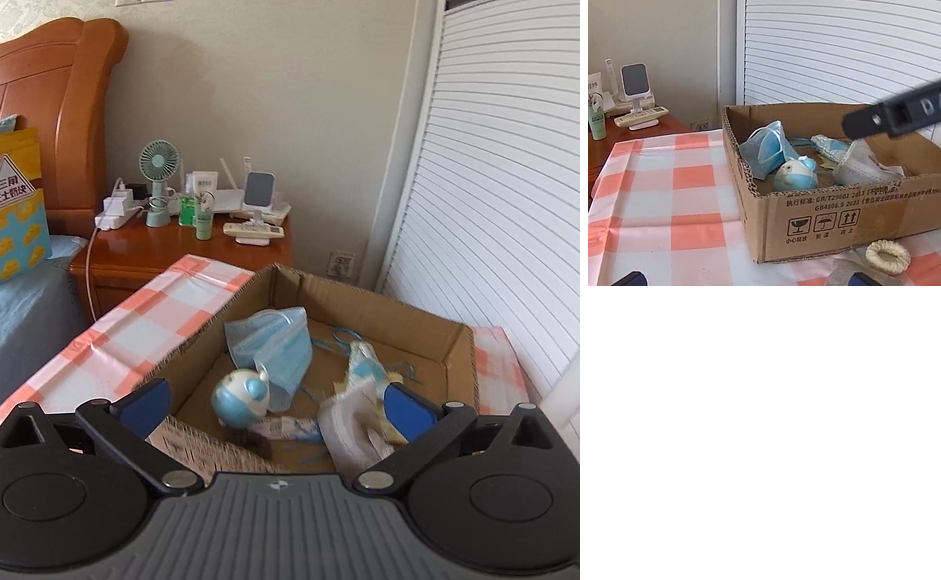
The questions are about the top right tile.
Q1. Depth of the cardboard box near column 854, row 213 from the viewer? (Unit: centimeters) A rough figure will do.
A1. 26 cm

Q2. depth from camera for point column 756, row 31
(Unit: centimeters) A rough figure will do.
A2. 96 cm

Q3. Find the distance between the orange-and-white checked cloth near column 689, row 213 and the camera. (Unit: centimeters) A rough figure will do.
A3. 32 cm

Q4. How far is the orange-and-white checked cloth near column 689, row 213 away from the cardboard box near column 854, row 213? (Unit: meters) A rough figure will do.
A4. 0.17 m

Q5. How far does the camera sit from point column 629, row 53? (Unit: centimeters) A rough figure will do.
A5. 86 cm

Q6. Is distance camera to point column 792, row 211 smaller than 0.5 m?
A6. yes

